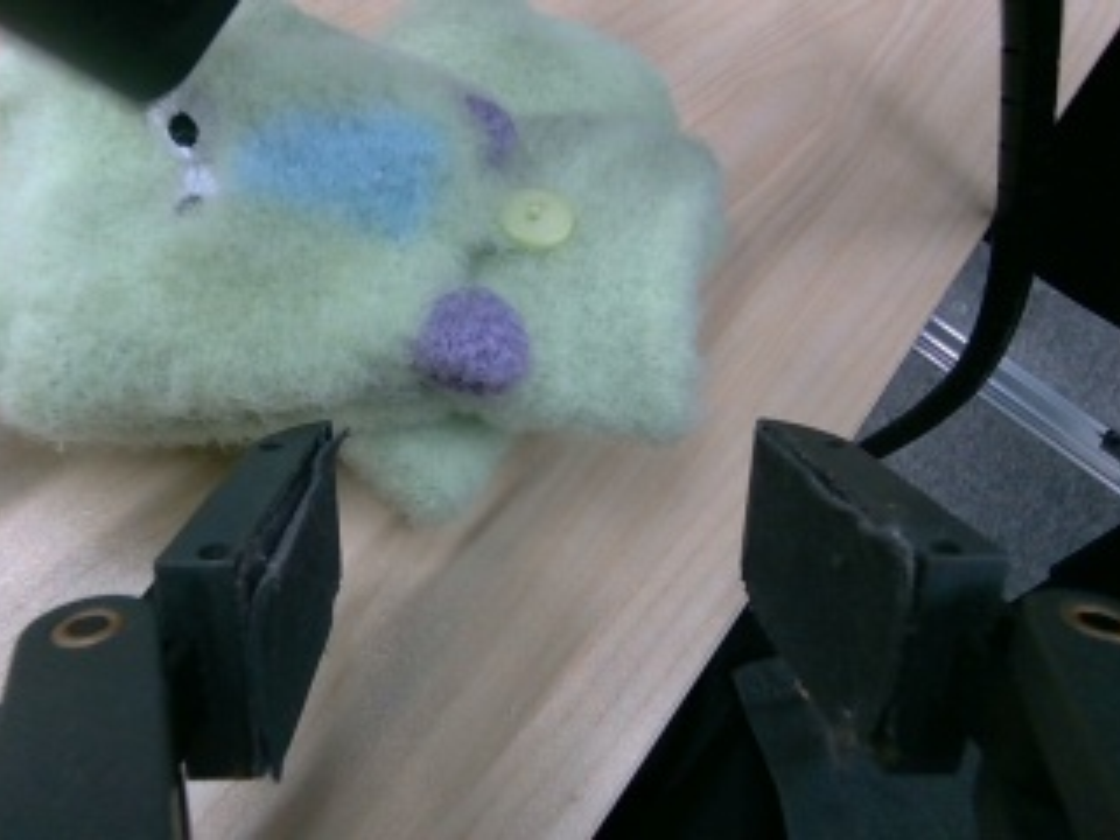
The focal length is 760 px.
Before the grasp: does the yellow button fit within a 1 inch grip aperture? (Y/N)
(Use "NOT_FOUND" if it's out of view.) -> Y
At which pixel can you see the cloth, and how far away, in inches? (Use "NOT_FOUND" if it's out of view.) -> (271, 330), 4.4 inches
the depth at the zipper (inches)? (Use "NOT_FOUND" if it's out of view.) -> NOT_FOUND
